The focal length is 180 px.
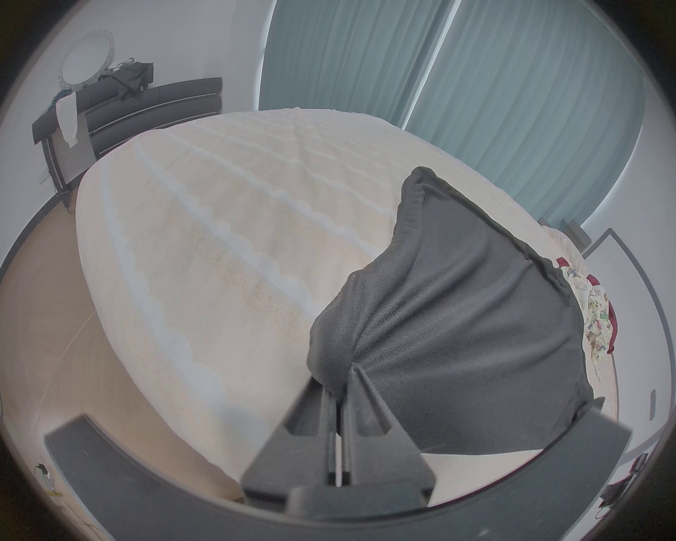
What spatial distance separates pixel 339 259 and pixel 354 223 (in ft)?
0.182

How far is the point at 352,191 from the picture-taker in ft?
0.742

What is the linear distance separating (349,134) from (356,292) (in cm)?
51.2

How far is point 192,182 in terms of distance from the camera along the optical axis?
0.164 metres

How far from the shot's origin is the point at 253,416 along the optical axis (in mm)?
73

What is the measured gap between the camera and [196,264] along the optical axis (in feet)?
0.366

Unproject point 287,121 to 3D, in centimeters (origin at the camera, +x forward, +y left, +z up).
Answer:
(40.6, 13.6, 40.8)

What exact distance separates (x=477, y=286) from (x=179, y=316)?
0.843 ft

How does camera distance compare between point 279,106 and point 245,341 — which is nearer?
point 245,341

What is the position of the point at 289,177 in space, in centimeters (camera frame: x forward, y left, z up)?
(21.2, 6.0, 11.8)

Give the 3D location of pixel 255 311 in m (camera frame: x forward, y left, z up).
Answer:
(0.106, 0.050, -0.025)

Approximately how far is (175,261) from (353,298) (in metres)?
0.131

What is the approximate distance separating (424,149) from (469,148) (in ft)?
2.655

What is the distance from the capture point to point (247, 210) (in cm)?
15.8

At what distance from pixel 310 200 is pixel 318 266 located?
91 mm

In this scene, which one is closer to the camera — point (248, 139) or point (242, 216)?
point (242, 216)

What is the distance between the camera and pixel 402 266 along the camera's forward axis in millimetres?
144

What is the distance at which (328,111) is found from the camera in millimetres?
701

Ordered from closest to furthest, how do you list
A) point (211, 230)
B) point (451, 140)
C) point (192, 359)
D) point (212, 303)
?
1. point (192, 359)
2. point (212, 303)
3. point (211, 230)
4. point (451, 140)

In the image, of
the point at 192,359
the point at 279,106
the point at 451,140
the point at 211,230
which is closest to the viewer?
the point at 192,359

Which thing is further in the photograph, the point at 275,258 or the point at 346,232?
the point at 346,232

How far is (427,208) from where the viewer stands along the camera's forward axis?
0.796ft

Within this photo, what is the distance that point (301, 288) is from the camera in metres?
0.125
